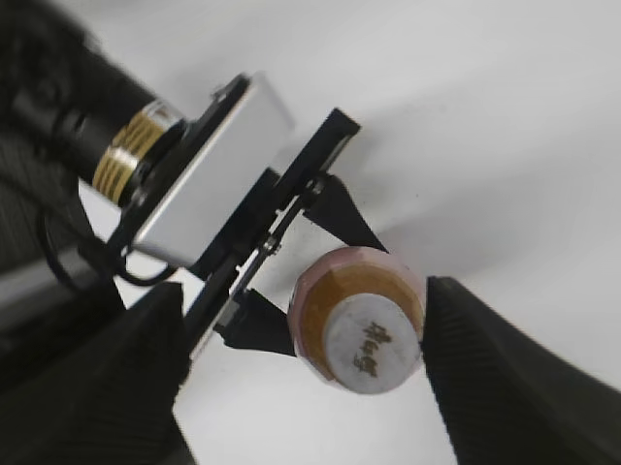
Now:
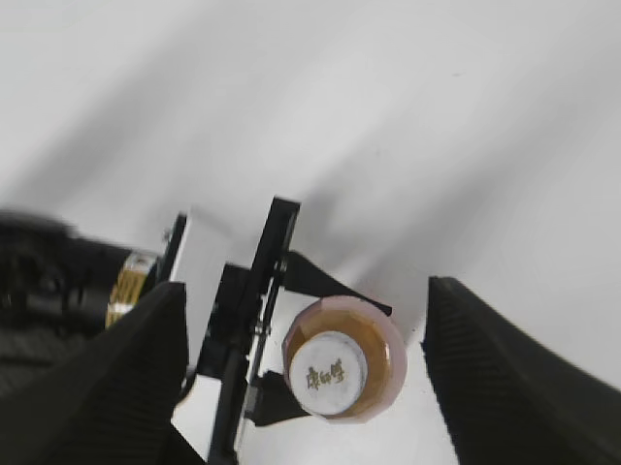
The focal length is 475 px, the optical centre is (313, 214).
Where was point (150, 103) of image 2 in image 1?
out of view
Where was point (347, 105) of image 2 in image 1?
[436, 43]
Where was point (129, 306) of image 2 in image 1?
[132, 161]
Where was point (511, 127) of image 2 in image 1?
[597, 140]
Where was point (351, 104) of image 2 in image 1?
[441, 44]
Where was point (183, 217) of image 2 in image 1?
[245, 81]
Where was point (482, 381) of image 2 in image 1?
on the gripper
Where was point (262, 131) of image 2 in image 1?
[332, 34]
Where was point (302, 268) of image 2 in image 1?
[337, 200]
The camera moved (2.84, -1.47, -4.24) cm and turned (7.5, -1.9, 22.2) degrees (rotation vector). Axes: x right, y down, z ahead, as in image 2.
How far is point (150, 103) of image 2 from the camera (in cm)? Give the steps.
Same point in image 1: out of view, so can't triangulate
Depth by eye: about 45.4 cm
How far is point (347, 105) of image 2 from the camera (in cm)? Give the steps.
Same point in image 1: (436, 43)
Lens distortion: small
Corrected for the turn = (436, 43) rotated by (-7.5, 1.9, -22.2) degrees = (387, 73)
Disparity in x = 387 - 347 = 40 px
Pixels from centre = 387 - 313 = 74 px
Depth = (focal length * move right - pixels from centre * move ahead) / disparity = (475 * 2.84 - 74 * (-4.24)) / 40 = (1349 - (-313.76)) / 40 = 1662.76 / 40 = 41.6 cm
